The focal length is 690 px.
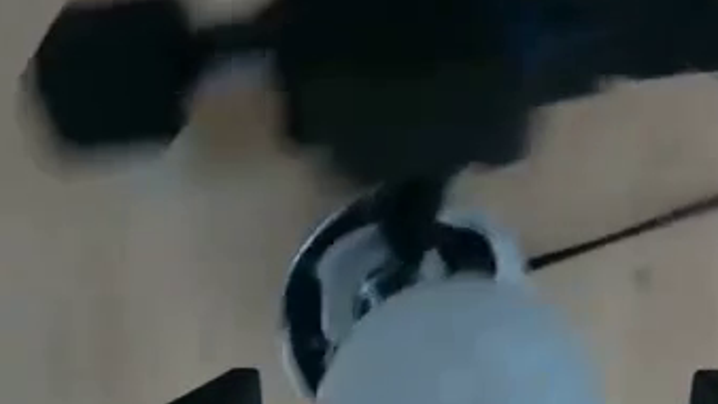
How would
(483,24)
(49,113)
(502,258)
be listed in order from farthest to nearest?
(502,258) → (49,113) → (483,24)

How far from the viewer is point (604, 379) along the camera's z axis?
0.28 m

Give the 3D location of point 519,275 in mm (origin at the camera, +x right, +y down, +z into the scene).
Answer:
(63, 29, 263)

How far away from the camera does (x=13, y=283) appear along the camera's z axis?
0.880 feet

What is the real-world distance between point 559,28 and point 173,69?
0.321 ft

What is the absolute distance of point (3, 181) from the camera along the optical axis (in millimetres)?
268

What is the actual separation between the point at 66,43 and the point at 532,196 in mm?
174

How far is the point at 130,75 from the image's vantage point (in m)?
0.18

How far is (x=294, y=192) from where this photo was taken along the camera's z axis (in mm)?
271

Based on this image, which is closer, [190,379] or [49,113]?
[49,113]

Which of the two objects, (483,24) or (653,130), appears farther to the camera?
(653,130)

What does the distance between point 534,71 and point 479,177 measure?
0.14m

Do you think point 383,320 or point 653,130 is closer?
point 383,320

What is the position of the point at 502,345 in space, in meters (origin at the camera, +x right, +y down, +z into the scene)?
(0.028, 0.028, 0.132)

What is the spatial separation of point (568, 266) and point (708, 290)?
62 millimetres

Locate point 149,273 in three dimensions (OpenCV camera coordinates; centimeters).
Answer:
(-8.0, 2.8, 27.0)

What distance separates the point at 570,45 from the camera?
0.432 feet

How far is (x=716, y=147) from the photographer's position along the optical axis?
0.907 feet

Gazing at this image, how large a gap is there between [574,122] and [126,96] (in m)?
0.17

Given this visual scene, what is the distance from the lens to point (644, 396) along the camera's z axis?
0.28 meters

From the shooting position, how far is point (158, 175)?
0.27 metres

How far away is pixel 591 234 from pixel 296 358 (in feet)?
0.42

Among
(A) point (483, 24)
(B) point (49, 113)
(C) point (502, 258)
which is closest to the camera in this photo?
(A) point (483, 24)
